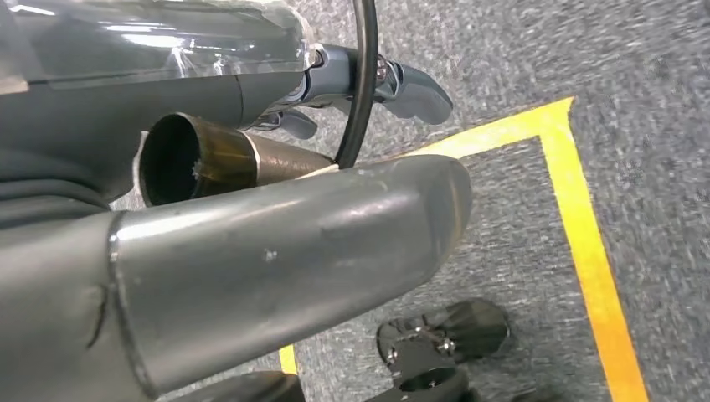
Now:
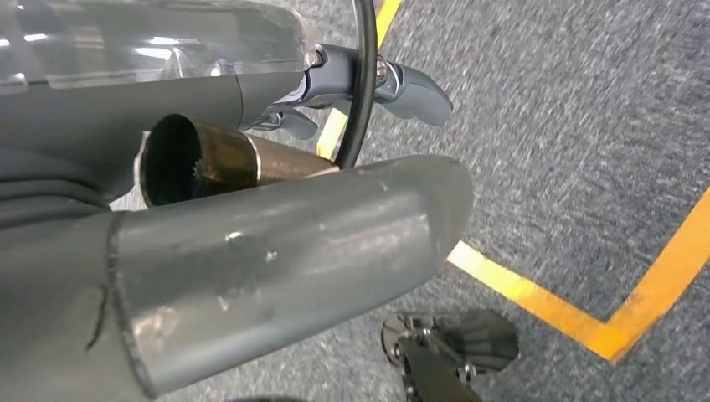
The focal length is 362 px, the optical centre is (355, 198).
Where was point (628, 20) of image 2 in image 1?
out of view
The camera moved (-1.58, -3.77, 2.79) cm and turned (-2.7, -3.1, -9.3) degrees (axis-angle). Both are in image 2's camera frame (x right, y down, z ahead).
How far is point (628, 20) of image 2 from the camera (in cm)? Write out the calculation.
In image 1: out of view, so can't triangulate
Depth by eye ~ 56.7 cm
